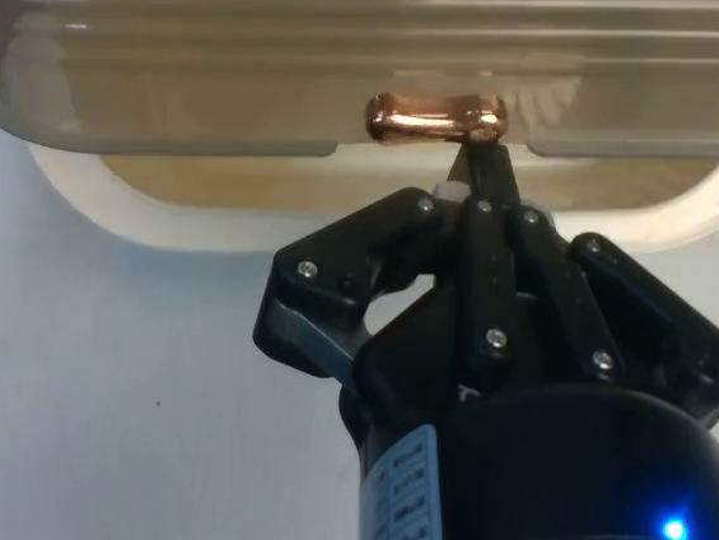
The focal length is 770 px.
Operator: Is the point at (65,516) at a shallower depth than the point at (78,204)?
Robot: no
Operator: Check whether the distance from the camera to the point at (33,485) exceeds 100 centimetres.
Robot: no
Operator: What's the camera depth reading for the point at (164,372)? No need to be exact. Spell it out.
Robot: fifty-four centimetres
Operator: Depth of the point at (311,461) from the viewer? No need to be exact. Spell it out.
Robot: fifty-five centimetres
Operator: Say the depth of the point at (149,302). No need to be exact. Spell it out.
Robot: fifty-two centimetres
